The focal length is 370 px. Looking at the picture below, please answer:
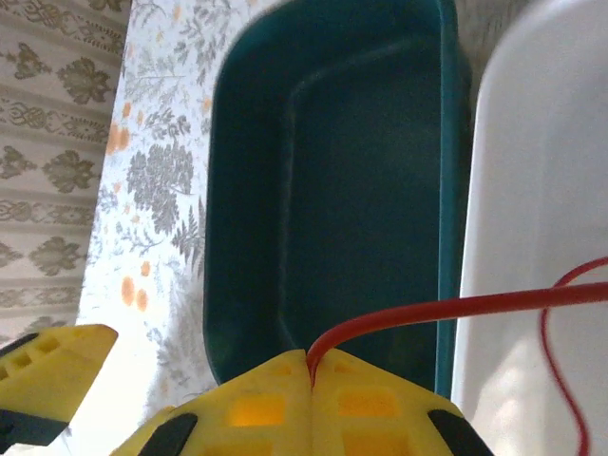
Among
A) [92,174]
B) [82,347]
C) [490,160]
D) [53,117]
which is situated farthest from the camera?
[92,174]

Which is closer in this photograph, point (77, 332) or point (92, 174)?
point (77, 332)

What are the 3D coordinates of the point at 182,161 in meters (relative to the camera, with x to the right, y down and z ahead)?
(-0.133, -0.072, 0.398)

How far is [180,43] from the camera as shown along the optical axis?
1.361 ft

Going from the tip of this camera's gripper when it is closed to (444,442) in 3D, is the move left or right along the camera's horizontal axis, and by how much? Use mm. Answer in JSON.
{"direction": "right", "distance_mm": 19}

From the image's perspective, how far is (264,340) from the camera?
274mm

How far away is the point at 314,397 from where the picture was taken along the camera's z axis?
0.222 feet

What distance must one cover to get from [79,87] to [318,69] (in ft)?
1.540

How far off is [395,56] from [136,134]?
1.198ft

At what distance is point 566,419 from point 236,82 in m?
0.268

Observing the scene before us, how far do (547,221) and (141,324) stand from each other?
1.399 ft

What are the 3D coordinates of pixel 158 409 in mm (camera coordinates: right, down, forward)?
(-165, 202, 407)

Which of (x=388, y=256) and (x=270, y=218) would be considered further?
(x=270, y=218)

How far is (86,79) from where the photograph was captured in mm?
561

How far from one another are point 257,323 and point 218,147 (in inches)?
5.08

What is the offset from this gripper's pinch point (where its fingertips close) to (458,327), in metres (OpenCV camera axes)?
(0.057, 0.003, 0.049)

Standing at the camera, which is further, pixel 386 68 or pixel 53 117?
pixel 53 117

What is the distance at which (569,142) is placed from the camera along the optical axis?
0.568ft

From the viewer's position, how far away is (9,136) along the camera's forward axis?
0.513 meters

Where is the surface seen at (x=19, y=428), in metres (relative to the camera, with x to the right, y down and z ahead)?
(-0.151, 0.106, 0.193)

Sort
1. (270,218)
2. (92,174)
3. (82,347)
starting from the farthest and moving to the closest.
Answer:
(92,174)
(270,218)
(82,347)

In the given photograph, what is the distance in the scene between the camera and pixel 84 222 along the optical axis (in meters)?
0.617

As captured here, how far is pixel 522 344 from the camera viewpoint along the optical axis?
179 mm

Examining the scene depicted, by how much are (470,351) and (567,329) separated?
2.59 inches

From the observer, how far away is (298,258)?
0.914ft

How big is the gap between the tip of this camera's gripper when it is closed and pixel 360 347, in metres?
0.158

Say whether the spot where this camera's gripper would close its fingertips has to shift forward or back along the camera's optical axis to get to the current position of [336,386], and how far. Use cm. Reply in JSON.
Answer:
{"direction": "back", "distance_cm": 2.2}
